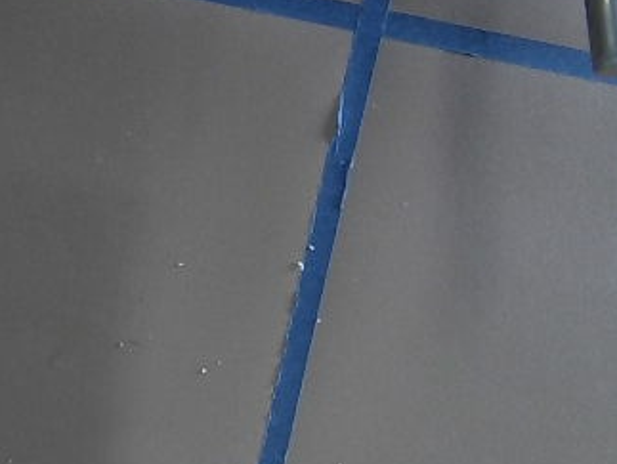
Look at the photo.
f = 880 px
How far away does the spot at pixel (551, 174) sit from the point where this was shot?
Its depth is about 34.9 centimeters.
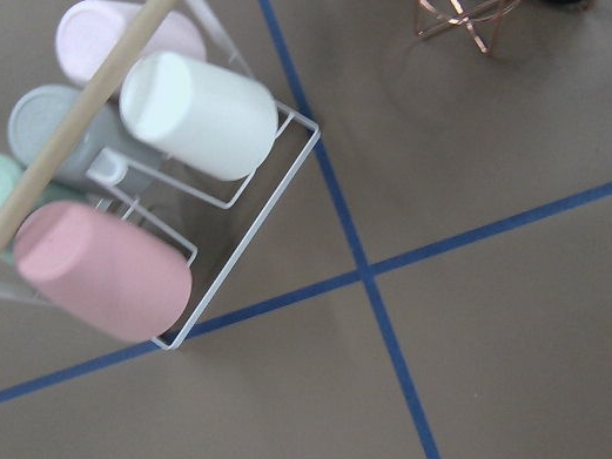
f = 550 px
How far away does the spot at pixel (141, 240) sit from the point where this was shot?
Its depth is about 36.4 centimeters.
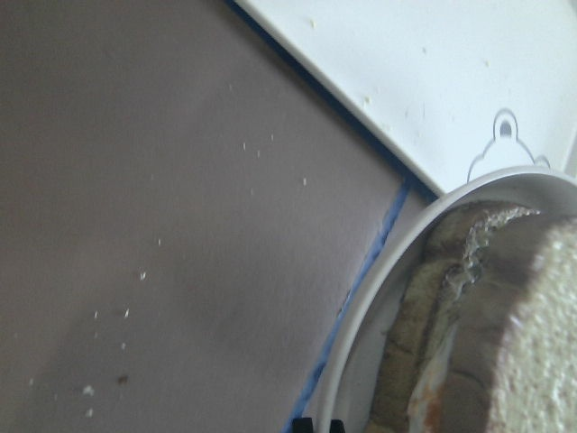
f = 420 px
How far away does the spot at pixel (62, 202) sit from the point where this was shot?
Its depth is about 19.5 centimeters.
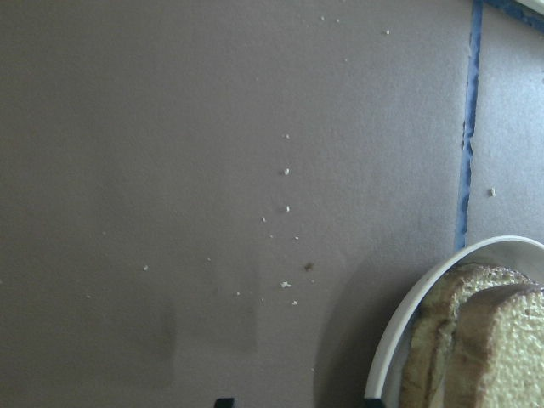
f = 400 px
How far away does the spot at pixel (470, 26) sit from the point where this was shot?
Its depth is about 26.3 centimeters.
